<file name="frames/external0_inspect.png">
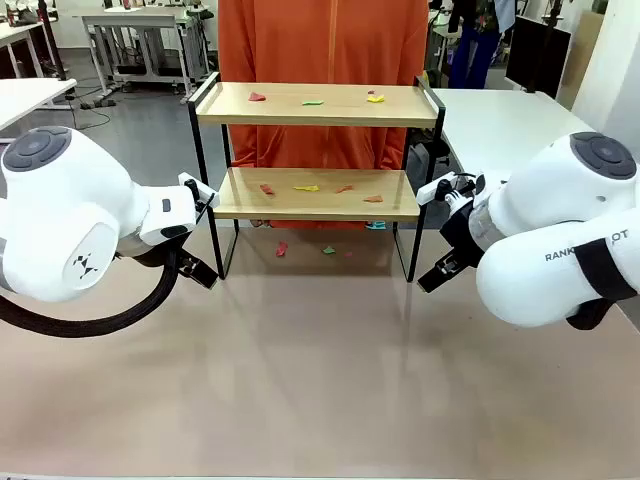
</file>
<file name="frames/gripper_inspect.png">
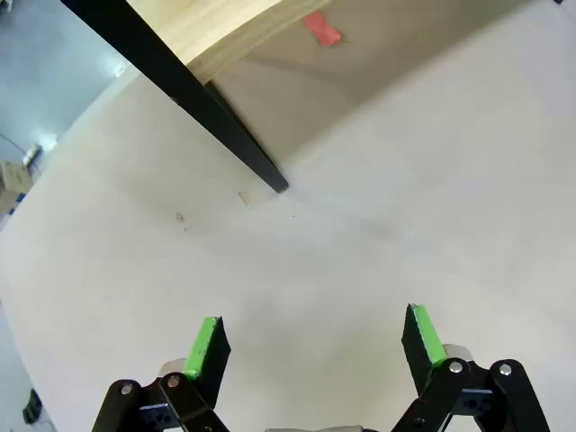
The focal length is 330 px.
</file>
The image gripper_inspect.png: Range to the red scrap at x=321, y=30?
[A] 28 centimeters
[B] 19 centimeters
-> A
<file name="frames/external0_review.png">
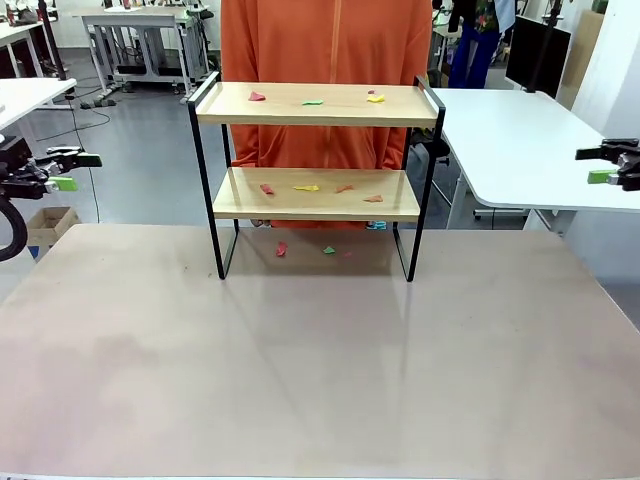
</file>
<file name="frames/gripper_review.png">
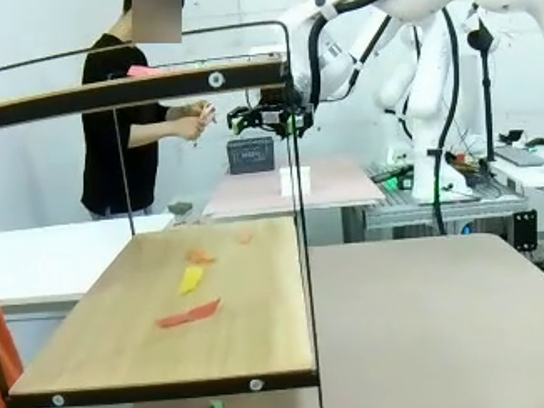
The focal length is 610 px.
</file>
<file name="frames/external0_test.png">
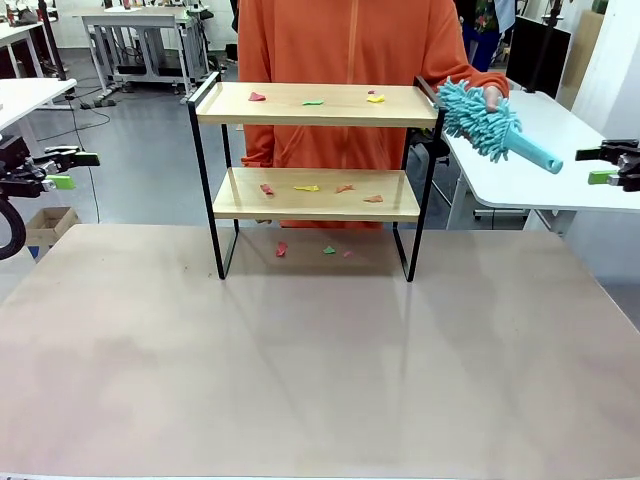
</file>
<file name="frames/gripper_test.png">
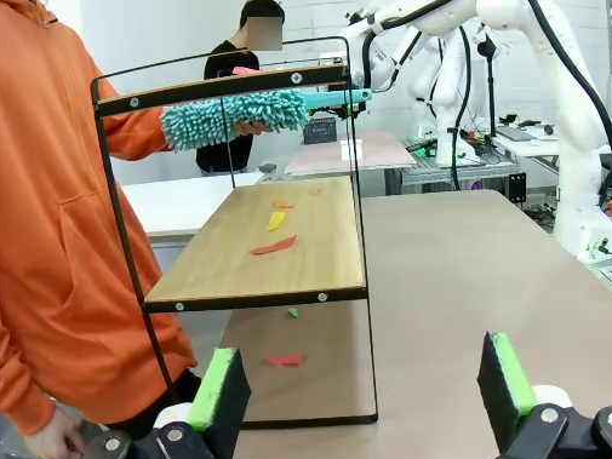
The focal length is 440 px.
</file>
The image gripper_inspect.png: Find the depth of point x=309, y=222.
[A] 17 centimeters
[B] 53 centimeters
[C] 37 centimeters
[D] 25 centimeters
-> D
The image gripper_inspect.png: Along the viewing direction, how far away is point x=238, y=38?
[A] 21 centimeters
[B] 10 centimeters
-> B
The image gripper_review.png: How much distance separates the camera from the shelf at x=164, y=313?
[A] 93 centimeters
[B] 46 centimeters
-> B
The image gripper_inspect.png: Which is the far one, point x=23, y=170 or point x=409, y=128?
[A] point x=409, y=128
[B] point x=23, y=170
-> B
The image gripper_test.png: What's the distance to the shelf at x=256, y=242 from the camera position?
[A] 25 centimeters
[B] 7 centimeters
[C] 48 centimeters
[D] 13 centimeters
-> C
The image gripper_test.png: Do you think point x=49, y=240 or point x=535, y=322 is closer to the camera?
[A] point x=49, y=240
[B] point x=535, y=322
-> A
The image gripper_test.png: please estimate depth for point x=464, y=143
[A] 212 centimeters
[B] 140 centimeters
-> A
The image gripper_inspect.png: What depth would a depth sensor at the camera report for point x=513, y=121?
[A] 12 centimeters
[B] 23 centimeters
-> B
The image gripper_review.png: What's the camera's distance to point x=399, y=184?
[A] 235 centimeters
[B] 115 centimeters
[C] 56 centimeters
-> A
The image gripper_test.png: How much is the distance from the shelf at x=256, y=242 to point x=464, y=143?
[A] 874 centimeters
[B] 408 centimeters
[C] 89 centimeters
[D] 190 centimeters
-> D
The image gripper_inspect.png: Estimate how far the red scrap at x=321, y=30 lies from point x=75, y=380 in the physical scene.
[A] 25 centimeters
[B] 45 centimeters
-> B
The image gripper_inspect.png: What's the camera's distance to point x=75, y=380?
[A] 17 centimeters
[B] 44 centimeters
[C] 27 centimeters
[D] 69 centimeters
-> C
